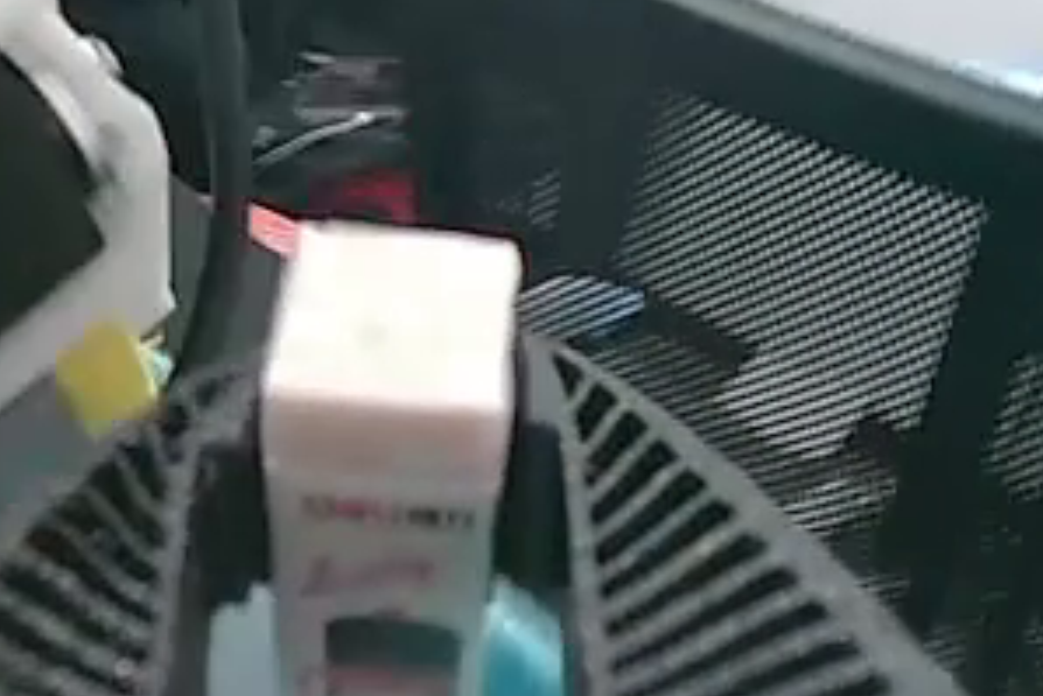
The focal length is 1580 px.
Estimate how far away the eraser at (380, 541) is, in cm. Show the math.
Real size ≈ 1.8 cm
Endpoints: (268, 529), (490, 554)
Size in pixels = sqrt((490 - 268)^2 + (554 - 529)^2) = 223 px
Distance = focal length * real size / size in pixels = 1580 * 1.8 / 223 = 12.8 cm
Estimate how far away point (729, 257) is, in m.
0.593
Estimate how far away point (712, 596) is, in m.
0.098
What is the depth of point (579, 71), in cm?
61.9
